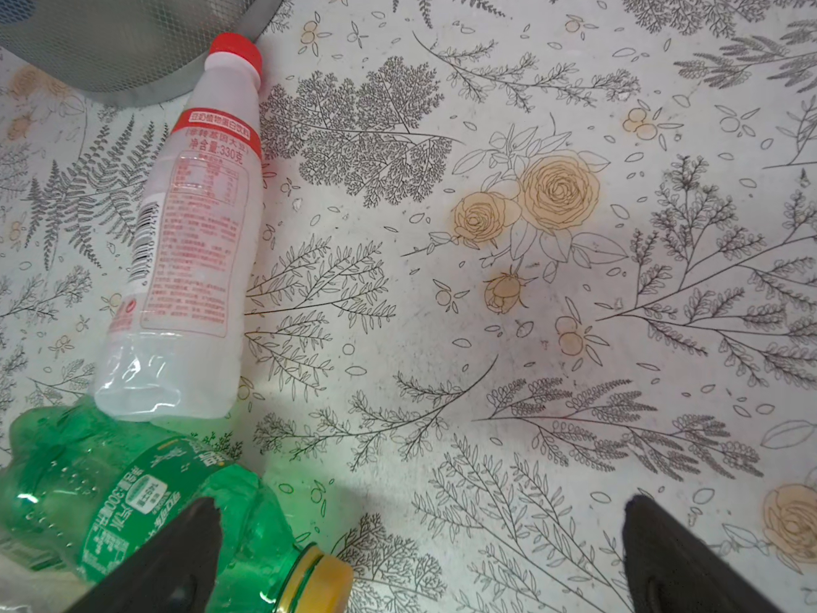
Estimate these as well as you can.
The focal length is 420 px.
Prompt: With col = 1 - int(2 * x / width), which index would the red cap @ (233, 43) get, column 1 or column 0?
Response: Column 1.

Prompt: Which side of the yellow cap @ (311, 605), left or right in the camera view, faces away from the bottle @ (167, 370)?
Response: Right.

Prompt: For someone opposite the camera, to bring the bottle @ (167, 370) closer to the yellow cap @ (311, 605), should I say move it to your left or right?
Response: Left.

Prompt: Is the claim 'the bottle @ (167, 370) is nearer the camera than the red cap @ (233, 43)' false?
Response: No.

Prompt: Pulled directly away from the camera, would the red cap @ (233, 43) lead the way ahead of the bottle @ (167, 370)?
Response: Yes.

